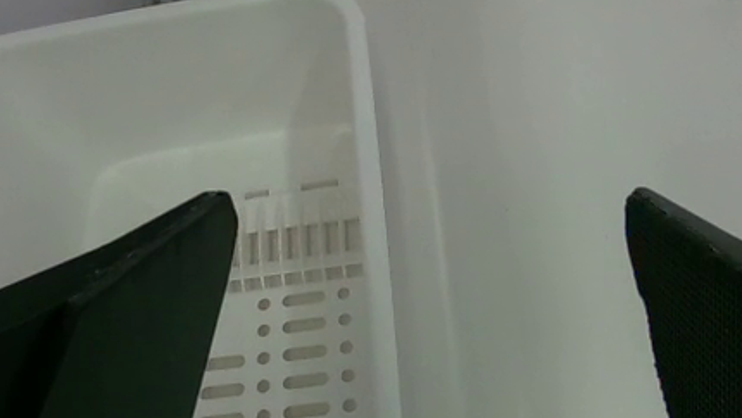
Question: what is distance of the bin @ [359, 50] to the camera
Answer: About 38.7cm

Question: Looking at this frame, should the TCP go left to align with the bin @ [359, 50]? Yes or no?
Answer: Yes

